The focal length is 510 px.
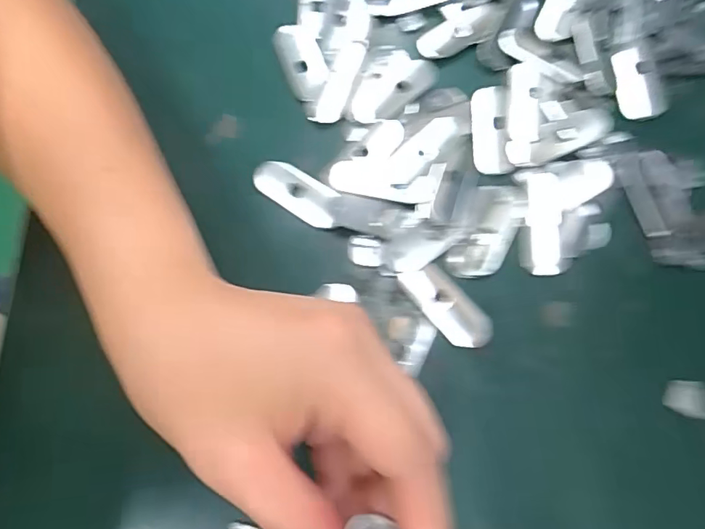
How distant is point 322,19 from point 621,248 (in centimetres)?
20.8

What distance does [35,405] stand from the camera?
0.317 meters

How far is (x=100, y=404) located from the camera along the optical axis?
331mm

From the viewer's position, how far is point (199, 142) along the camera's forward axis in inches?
10.95

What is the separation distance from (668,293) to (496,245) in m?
0.087

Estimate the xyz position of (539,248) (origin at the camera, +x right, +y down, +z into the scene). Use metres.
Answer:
(0.094, -0.008, 0.257)

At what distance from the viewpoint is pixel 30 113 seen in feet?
0.685

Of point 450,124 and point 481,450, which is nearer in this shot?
point 481,450

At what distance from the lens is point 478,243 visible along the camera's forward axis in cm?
25.8

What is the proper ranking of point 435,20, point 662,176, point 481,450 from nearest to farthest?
point 481,450
point 662,176
point 435,20

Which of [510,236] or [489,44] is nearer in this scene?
[510,236]

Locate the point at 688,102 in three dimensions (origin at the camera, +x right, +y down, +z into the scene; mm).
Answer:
(183, -89, 278)

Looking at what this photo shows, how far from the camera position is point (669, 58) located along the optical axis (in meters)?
0.284

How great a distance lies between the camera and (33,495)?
301 mm

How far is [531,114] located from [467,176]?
5.1 centimetres

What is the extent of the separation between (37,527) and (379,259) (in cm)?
25.1

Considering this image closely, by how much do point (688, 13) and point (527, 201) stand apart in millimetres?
152

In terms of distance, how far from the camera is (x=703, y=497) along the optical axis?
23.0cm

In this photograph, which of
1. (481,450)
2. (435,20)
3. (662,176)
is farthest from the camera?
(435,20)

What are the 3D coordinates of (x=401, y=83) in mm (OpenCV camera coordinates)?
(27, -100, 282)

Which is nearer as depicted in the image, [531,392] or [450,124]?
[531,392]

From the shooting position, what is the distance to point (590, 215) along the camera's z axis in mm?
260

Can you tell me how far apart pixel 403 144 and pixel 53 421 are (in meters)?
0.272
